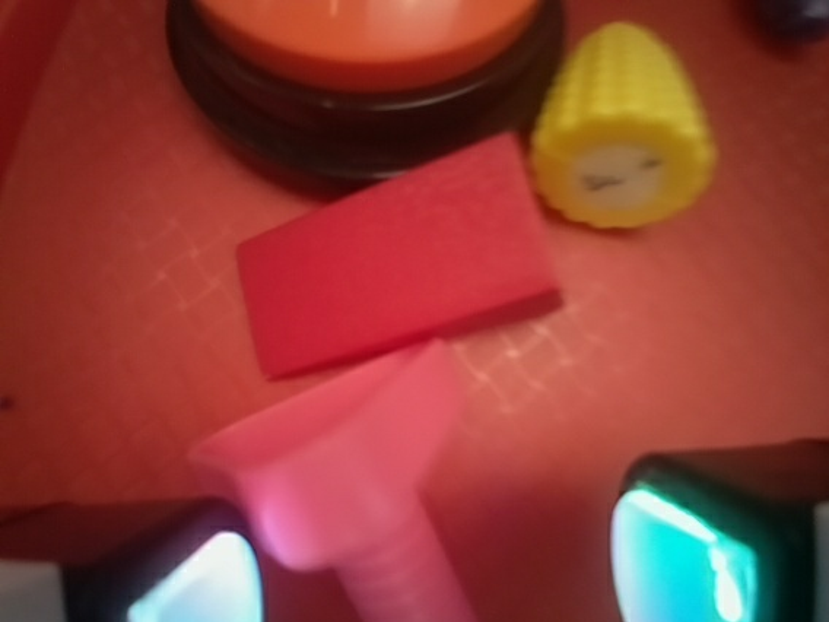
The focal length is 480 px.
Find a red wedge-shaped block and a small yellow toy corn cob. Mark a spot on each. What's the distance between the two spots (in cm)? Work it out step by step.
Red wedge-shaped block: pixel (393, 270), depth ≈ 8.8 cm
Small yellow toy corn cob: pixel (626, 130), depth ≈ 8.1 cm
Gap across the image ≈ 4.7 cm
Depth gap = 8.8 - 8.1 = 0.7 cm
Total distance = sqrt(gap across the image^2 + depth gap^2) = sqrt(4.7^2 + 0.7^2) = 4.8 cm
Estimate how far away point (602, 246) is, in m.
0.107
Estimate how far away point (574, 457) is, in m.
0.100
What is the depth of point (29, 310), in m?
0.093
